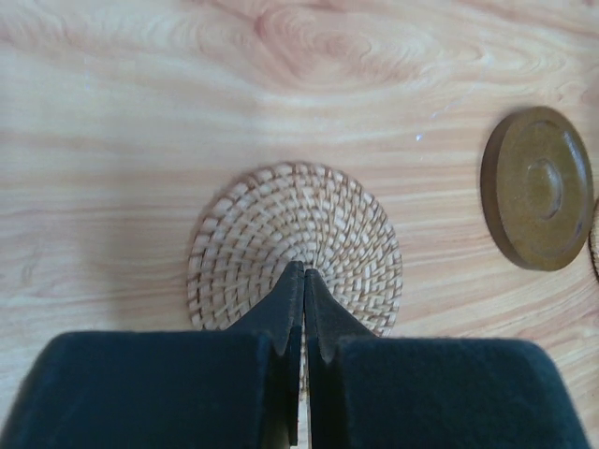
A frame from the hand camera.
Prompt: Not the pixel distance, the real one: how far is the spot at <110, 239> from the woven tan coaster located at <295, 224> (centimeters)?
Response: about 7.3 cm

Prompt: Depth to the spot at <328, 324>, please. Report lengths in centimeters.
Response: about 8.7 cm

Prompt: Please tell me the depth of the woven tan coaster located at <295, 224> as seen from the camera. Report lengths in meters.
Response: about 0.162 m

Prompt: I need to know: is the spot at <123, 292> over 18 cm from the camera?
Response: no

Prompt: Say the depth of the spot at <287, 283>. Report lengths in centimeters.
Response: about 11.9 cm

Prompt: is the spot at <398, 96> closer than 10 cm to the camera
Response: no

